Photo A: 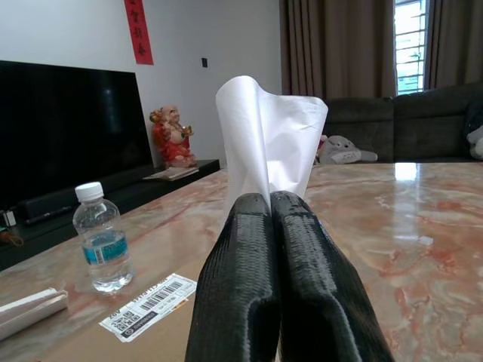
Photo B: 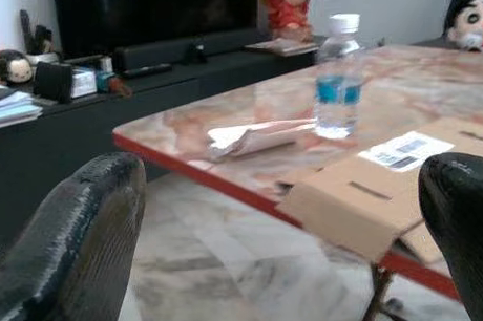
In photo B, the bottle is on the right.
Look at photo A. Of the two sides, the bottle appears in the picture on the left.
